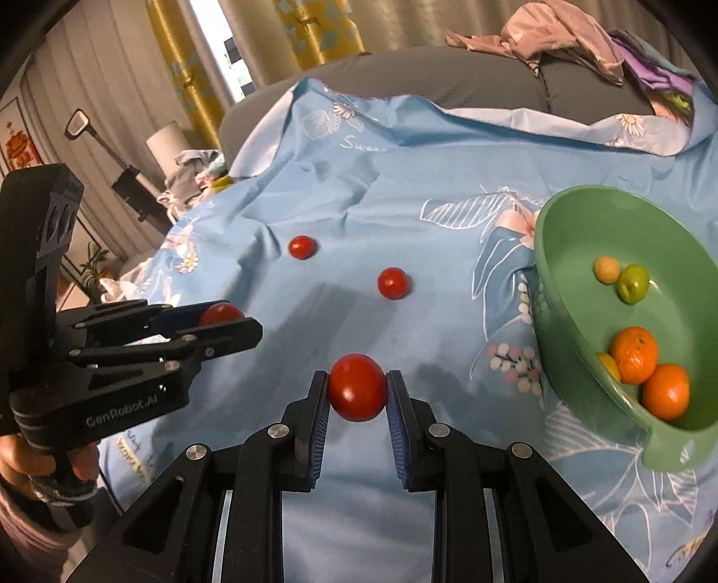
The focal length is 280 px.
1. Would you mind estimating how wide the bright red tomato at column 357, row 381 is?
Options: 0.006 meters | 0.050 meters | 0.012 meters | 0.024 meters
0.024 meters
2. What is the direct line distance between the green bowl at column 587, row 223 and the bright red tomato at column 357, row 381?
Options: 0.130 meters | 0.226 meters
0.226 meters
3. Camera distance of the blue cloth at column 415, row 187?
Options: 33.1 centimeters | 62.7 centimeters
33.1 centimeters
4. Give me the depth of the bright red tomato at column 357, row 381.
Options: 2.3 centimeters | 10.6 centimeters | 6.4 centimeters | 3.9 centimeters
10.6 centimeters
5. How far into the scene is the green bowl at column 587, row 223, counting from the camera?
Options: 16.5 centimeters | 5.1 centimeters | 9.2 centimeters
16.5 centimeters
